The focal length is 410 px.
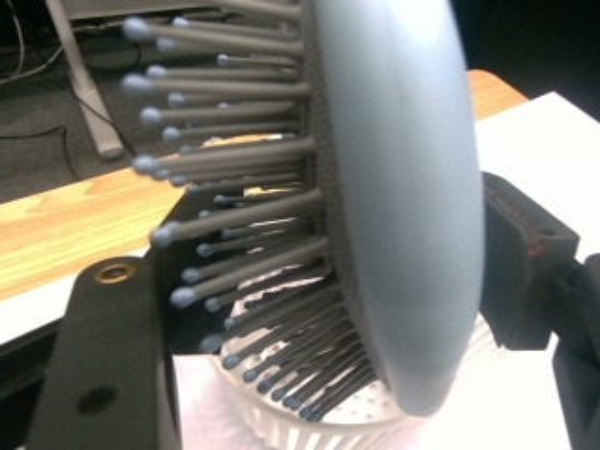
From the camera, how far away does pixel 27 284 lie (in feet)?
0.876

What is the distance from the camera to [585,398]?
0.230 feet

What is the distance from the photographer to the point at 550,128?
39.7 centimetres

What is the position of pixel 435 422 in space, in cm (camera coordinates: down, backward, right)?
(10.7, -21.5, 7.4)

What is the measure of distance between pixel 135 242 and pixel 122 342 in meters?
0.245

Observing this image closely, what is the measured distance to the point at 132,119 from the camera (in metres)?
1.372

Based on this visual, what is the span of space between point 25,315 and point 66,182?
1.082 meters

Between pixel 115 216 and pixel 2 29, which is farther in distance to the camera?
pixel 2 29

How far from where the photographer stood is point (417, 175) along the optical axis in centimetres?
5.8

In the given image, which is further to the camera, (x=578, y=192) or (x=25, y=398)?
(x=578, y=192)

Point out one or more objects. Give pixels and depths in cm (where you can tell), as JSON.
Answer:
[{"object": "brush", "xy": [398, 205], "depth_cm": 6.0}, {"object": "basket", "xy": [351, 426]}]

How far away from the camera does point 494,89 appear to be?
46.8 cm

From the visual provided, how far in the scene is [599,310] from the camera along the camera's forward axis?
67mm

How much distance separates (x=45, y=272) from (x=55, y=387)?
253 millimetres

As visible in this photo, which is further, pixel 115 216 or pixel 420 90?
pixel 115 216

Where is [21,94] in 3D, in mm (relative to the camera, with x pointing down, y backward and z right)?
(-432, -1402, -919)

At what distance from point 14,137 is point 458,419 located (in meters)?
1.465

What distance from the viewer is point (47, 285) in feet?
0.817
